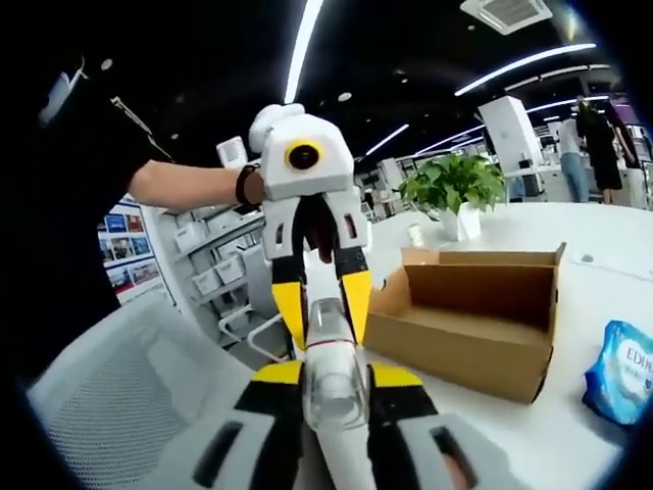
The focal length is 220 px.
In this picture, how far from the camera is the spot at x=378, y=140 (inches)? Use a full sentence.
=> Looking through the camera, the spot at x=378, y=140 is about 192.9 inches away.
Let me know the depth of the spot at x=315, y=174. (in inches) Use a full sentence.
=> From the lens, the spot at x=315, y=174 is about 6.3 inches away.
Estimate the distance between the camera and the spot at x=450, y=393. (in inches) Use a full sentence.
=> The spot at x=450, y=393 has a depth from the camera of 7.7 inches.
